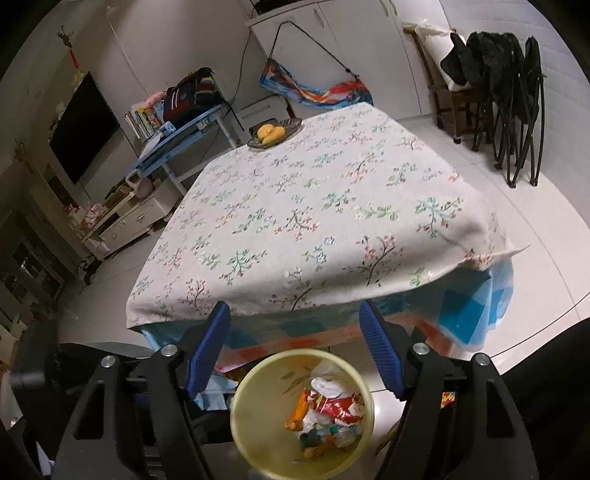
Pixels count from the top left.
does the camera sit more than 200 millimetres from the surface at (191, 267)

yes

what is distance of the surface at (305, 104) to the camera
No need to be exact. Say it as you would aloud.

one thousand ninety-one millimetres

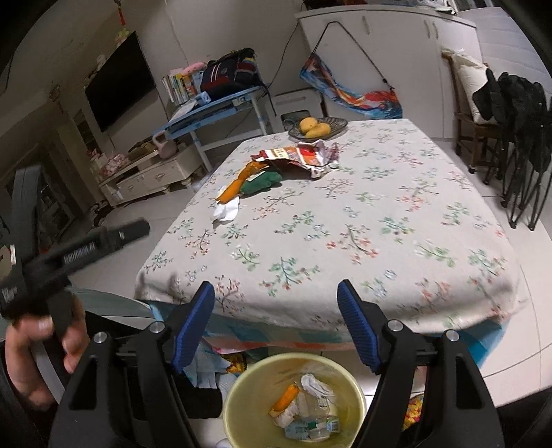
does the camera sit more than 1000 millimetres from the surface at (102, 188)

yes

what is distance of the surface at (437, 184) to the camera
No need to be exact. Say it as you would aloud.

two hundred twenty-two millimetres

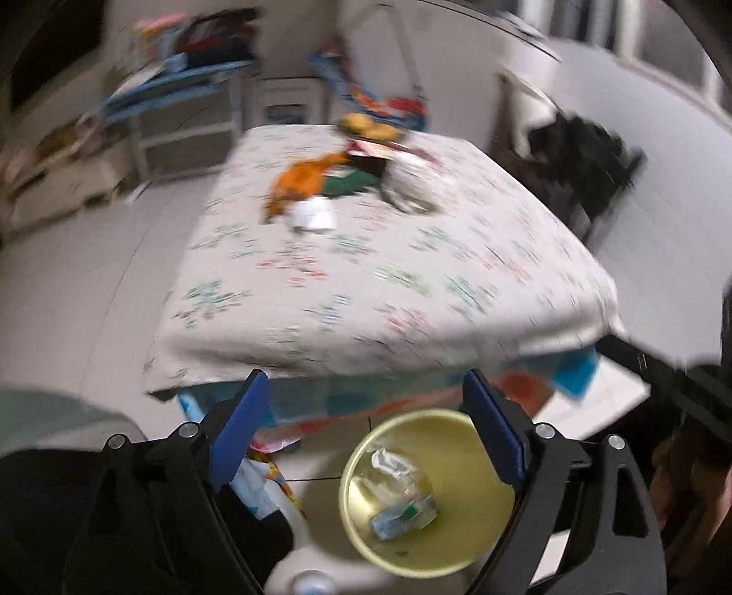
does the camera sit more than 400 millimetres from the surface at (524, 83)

yes

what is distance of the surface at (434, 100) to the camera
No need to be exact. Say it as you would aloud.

one thousand ninety-five millimetres

